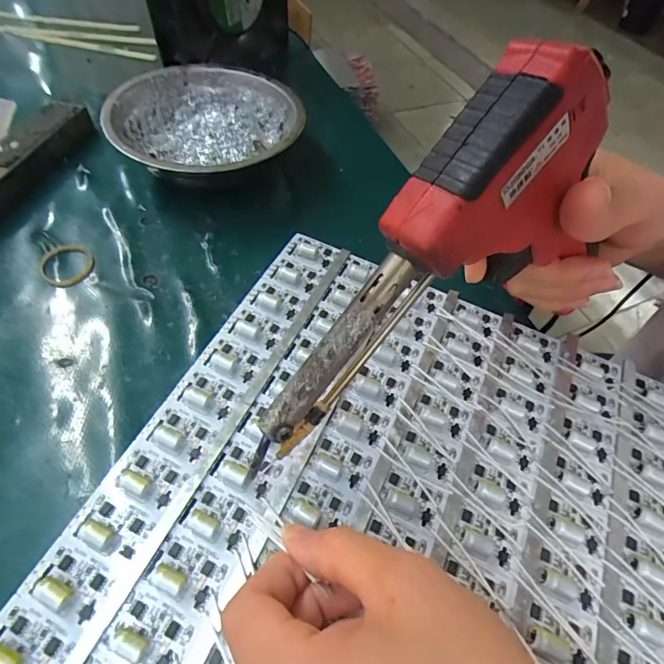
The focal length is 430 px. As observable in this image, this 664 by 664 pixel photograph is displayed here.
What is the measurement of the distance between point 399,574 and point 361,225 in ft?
0.749

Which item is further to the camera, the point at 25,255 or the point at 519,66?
the point at 25,255

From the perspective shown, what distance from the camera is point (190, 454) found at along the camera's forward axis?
0.197 m

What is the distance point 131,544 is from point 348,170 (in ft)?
0.900

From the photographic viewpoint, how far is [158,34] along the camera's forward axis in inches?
14.07

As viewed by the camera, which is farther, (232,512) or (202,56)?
(202,56)

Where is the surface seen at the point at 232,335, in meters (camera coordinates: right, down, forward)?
(-0.055, 0.002, 0.234)

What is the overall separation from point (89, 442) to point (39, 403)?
0.111 feet

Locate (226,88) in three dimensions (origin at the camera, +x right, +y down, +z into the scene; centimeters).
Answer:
(-8.2, -19.0, 33.2)

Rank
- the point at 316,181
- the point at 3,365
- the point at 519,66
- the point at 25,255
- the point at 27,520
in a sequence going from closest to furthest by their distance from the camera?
the point at 519,66
the point at 27,520
the point at 3,365
the point at 25,255
the point at 316,181

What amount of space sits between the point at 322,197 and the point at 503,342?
16.7 cm

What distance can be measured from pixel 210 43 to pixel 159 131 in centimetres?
12.9

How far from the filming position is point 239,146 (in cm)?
30.4

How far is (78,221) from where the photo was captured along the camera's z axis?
280 millimetres

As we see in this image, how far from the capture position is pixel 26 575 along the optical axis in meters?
0.169

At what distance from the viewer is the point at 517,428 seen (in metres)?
0.217

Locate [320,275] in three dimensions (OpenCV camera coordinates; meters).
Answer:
(-0.007, -0.035, 0.261)

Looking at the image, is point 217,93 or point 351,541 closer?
point 351,541

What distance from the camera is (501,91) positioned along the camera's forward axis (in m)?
0.140

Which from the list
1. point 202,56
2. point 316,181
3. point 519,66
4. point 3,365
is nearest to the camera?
point 519,66

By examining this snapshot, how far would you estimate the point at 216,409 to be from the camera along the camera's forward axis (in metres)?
0.210

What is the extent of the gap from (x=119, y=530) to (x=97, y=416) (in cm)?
5.6

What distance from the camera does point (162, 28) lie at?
1.146 feet
